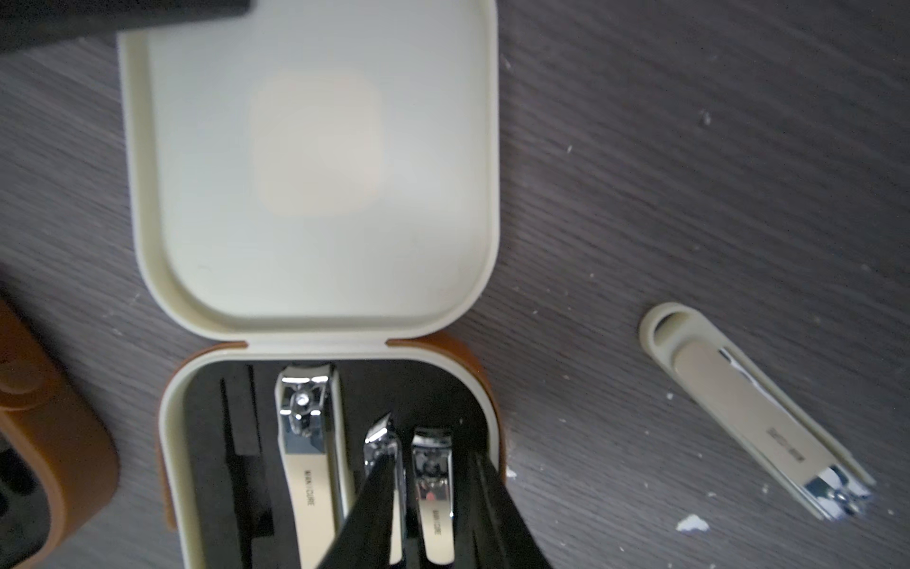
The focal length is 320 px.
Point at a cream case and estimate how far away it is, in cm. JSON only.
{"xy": [311, 119], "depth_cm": 9.6}
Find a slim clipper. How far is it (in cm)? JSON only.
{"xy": [431, 445], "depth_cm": 9.3}
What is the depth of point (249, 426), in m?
0.101
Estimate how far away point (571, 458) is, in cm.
11.6
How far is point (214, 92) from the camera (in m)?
0.096
